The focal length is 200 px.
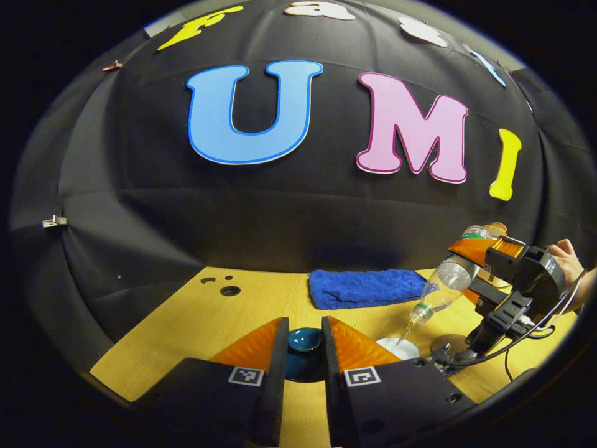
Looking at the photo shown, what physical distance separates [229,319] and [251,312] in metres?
0.05

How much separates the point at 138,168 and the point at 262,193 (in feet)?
1.26

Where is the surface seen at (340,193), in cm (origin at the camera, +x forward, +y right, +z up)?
(45.5, 9.7, 8.0)

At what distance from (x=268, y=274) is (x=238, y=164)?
1.182 feet

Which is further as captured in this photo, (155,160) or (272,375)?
(155,160)

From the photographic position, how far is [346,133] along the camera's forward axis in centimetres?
39.5

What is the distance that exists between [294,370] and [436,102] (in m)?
0.65

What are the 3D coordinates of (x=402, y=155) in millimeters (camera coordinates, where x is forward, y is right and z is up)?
(410, 245, 188)

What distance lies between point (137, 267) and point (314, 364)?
2.206ft

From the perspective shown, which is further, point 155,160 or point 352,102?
point 155,160

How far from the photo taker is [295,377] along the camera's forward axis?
8.7 cm

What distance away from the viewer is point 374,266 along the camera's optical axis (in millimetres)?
557

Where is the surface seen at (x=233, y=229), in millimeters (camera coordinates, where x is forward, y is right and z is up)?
(512, -171, -17)

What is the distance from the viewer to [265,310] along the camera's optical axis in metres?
0.40

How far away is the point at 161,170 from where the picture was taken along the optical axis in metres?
0.42

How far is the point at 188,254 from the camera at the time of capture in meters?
0.56

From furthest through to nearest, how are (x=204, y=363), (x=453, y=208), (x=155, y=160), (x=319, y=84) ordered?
1. (x=453, y=208)
2. (x=155, y=160)
3. (x=319, y=84)
4. (x=204, y=363)

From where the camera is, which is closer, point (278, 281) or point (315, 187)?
point (315, 187)

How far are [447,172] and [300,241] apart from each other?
0.46 metres

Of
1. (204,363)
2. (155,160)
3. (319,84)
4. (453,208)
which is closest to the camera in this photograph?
(204,363)

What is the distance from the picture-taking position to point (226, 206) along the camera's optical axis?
47.5 centimetres

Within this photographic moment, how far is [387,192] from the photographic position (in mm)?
452

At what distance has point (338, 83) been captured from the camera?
346 mm
